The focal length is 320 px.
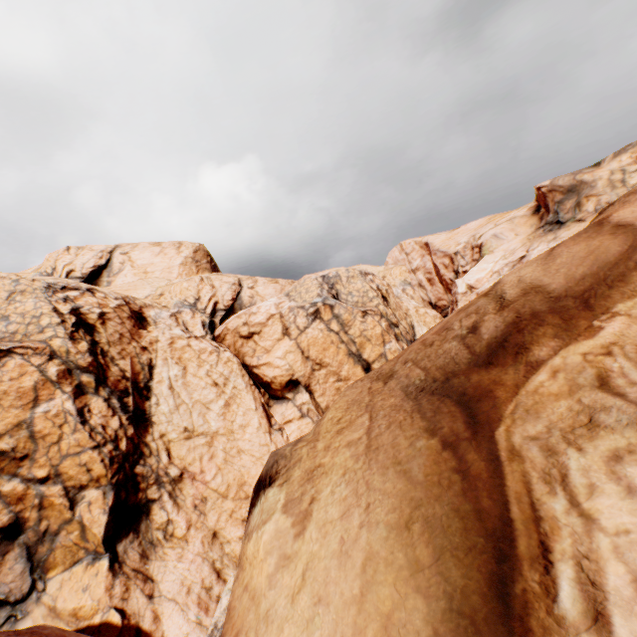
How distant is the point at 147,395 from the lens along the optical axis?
2355 cm

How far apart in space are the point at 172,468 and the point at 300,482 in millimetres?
21972

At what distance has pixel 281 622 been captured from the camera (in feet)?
8.35

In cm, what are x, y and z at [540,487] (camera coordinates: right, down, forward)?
(187, 142, 268)

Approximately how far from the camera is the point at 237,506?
869 inches

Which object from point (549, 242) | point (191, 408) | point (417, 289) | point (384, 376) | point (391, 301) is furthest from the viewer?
point (417, 289)

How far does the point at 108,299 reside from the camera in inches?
970

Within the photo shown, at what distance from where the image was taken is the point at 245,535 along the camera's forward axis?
12.1ft

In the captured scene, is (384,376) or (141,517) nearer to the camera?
(384,376)

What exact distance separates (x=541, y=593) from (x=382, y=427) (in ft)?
6.53

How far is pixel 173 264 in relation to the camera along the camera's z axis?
60062mm

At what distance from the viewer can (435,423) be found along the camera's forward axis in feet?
12.2

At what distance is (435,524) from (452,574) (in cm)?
37

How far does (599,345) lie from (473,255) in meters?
38.5

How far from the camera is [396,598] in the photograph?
2297mm

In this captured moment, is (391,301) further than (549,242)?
Yes

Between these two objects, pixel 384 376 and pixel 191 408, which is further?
pixel 191 408

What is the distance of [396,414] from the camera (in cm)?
416

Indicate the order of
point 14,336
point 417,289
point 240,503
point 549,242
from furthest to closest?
point 417,289
point 549,242
point 240,503
point 14,336

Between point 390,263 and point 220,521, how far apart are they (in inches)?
1732

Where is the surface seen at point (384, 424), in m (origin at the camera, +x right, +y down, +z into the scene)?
(0.82, 1.31, 3.94)

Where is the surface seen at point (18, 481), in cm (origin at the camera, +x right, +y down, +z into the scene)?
(-1552, 841, 1647)

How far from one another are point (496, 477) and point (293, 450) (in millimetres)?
2382
